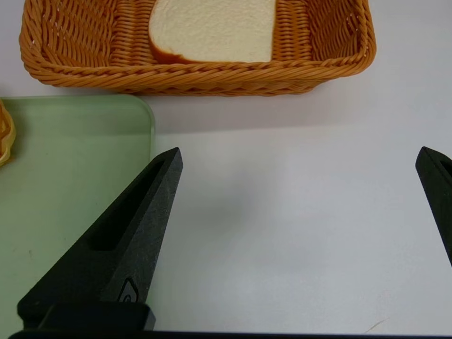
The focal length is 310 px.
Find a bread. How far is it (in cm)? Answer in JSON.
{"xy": [214, 29], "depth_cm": 32.2}
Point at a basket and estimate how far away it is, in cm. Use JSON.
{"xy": [193, 74], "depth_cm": 24.8}
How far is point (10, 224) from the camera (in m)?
0.280
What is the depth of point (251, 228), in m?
0.300
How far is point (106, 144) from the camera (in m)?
0.311
